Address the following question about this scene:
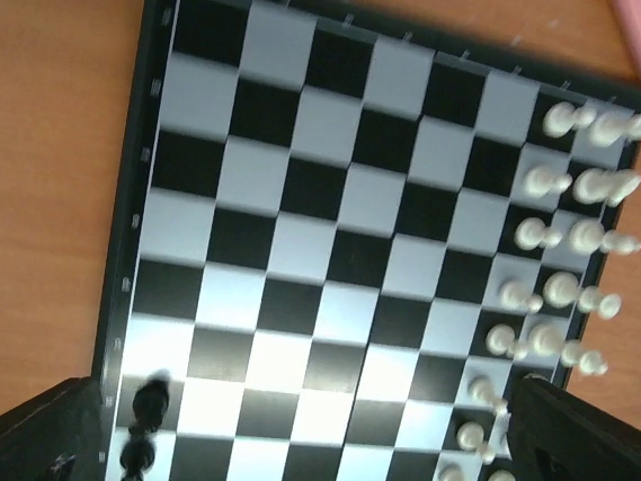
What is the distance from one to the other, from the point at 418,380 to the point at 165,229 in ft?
0.544

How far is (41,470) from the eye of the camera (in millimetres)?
72

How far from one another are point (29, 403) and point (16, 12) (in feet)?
0.661

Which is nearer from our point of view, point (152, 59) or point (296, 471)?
point (152, 59)

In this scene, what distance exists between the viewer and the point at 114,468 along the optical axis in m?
0.226

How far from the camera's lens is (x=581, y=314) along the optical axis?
280mm

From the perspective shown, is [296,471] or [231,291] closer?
[231,291]

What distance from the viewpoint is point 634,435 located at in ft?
0.221

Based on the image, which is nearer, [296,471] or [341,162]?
[341,162]

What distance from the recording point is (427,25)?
22.7cm

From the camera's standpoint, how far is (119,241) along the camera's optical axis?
20.9 centimetres

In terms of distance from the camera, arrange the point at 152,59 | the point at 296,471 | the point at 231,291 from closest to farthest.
the point at 152,59, the point at 231,291, the point at 296,471

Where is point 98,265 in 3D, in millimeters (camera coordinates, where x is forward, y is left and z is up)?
(223, 115, -13)

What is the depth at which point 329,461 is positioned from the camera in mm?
255

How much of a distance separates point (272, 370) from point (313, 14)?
0.182 meters

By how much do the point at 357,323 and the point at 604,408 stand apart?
207 mm

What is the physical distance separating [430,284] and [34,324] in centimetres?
21.3

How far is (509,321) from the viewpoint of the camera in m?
0.266

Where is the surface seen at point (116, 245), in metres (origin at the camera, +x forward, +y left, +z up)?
(0.209, 0.099, -0.002)

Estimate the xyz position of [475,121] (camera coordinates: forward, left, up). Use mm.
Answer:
(240, -83, 64)

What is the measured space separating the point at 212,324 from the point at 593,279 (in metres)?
0.231

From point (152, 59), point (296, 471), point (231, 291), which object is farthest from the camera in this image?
point (296, 471)

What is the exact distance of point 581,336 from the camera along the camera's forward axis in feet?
0.924
